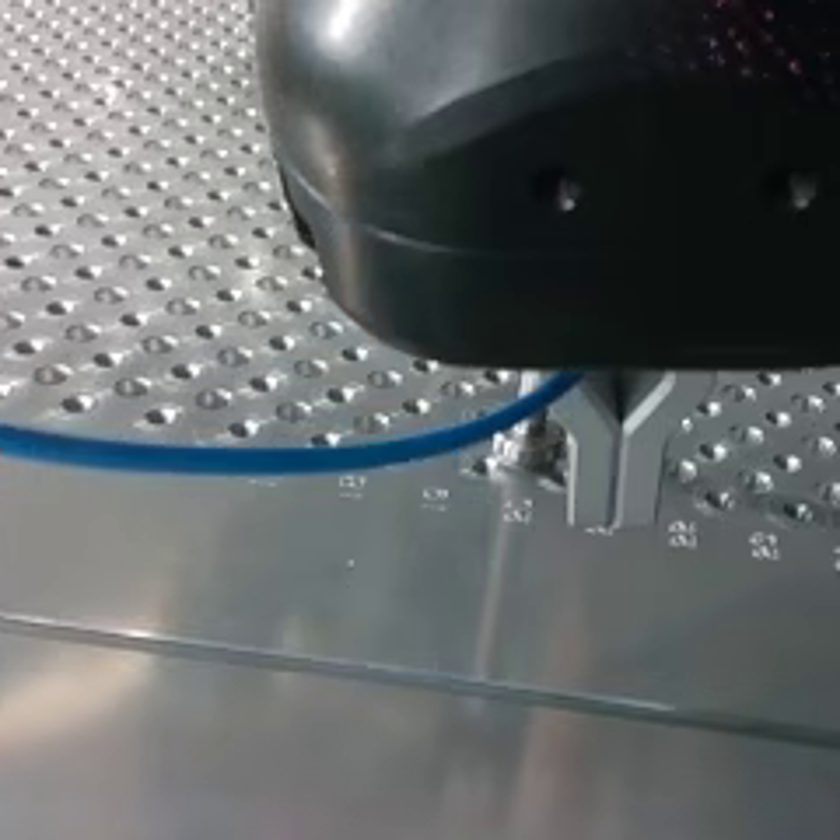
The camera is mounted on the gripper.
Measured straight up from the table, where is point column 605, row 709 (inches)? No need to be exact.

approx. 0 in

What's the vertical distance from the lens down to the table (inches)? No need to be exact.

approx. 7 in

